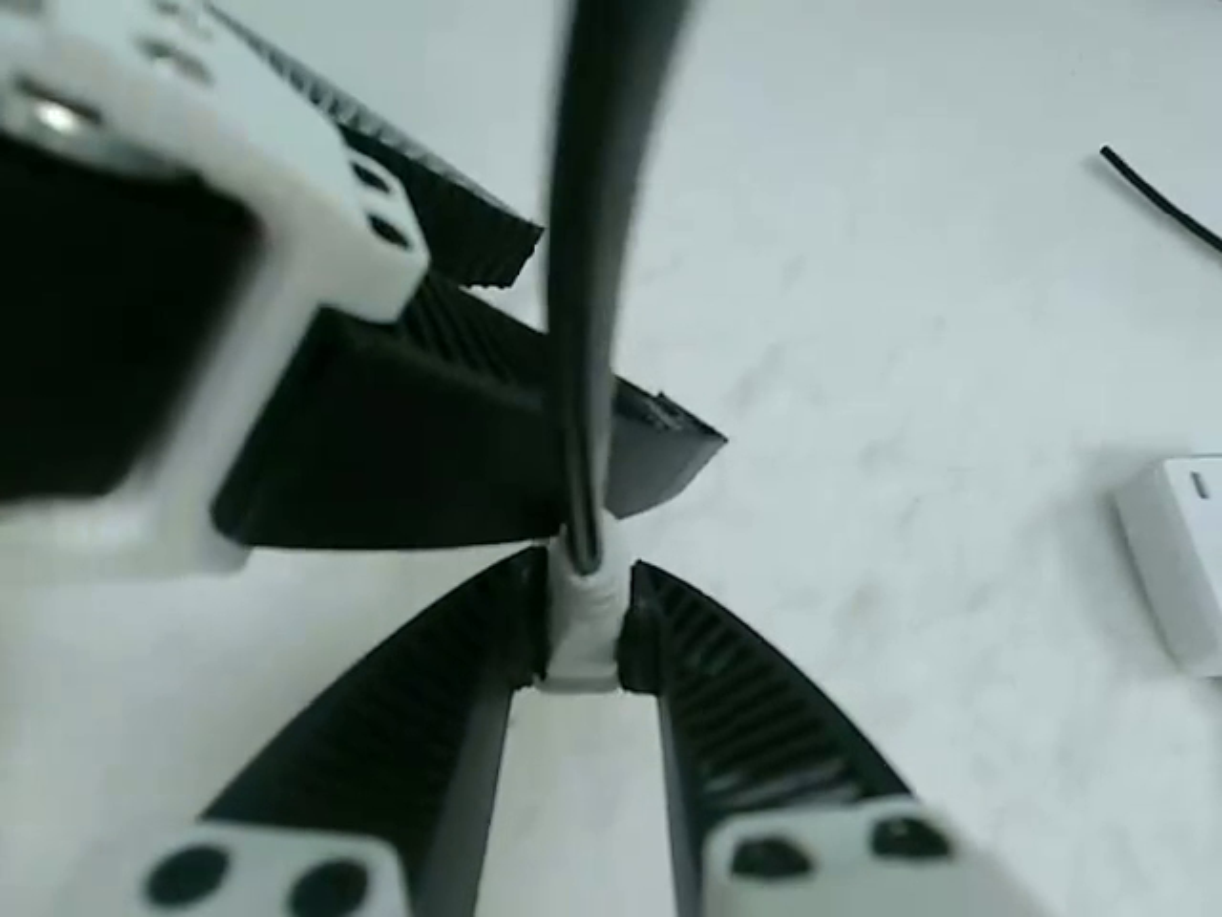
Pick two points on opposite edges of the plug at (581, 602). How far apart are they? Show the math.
Physical size ≈ 1.1 cm
Opposite edges: (550, 600), (627, 606)
Size in pixels = √((627 − 550)² + (606 − 600)²) = 77 px
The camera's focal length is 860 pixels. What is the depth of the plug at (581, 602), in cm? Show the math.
Depth = focal length × physical size ÷ size in pixels = 860 × 1.1 ÷ 77 = 12.3 cm
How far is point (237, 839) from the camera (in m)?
0.075
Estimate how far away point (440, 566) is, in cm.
22.2
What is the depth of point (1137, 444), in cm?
23.5
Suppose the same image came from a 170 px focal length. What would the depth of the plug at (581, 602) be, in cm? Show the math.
Depth = focal length × physical size ÷ size in pixels = 170 × 1.1 ÷ 77 = 2.4 cm
